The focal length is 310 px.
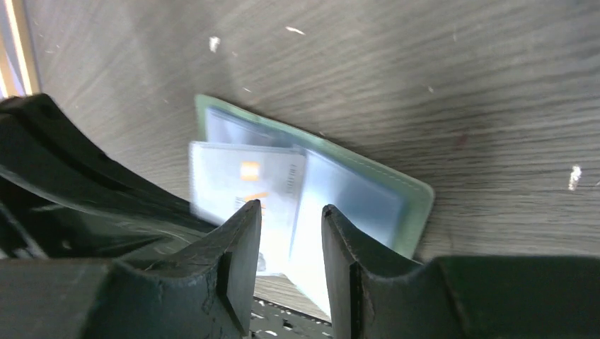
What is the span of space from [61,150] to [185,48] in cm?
10.6

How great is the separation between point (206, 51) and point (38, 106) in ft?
0.310

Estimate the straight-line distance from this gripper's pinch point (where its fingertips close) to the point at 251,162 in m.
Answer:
0.031

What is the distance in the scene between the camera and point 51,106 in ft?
0.478

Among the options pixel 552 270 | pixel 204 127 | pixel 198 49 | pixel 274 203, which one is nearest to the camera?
pixel 552 270

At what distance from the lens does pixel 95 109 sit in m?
0.359

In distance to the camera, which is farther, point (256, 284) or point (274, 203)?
point (256, 284)

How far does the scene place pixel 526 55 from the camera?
9.4 centimetres

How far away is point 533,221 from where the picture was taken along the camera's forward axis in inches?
4.23

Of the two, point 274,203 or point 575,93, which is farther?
point 274,203

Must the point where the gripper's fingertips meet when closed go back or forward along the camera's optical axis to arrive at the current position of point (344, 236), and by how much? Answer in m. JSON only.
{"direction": "back", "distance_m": 0.051}

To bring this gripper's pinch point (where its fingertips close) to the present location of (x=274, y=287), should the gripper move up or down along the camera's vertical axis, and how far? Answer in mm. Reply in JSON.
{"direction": "down", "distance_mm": 69}

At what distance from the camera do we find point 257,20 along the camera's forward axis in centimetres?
15.9

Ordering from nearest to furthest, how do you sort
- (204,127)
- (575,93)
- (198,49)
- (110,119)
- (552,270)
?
(552,270) < (575,93) < (198,49) < (204,127) < (110,119)

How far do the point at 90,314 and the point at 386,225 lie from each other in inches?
5.26

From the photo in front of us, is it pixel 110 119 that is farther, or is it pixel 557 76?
pixel 110 119

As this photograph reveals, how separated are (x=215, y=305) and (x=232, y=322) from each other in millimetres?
22

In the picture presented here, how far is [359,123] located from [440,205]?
5.0 centimetres

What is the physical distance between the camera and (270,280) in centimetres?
23.1

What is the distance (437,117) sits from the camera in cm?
11.7

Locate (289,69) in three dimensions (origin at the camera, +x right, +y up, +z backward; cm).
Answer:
(-0.4, 5.3, -15.6)

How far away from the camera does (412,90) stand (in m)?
0.120

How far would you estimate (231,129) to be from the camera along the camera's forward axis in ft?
0.664

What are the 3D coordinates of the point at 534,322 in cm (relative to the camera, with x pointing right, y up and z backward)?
(2.4, -1.5, -3.0)

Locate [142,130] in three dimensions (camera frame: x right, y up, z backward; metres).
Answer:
(-0.148, 0.042, -0.293)

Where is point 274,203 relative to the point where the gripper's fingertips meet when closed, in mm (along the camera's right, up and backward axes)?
(-9, 1, -21)

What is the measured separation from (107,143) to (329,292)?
0.364 metres
